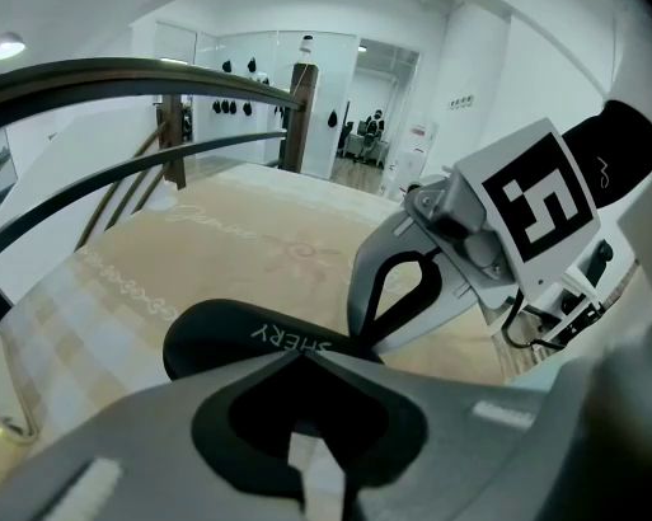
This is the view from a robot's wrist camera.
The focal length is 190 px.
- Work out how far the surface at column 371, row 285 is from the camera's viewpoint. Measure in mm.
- Approximately 138 mm
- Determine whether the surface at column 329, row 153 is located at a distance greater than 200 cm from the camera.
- Yes
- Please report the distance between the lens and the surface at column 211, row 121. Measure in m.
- Approximately 2.663 m
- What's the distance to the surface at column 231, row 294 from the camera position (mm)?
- Approximately 177 mm
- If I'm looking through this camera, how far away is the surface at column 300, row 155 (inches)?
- Approximately 52.8 in
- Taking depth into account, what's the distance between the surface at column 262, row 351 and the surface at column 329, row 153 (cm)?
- Approximately 335.1 cm
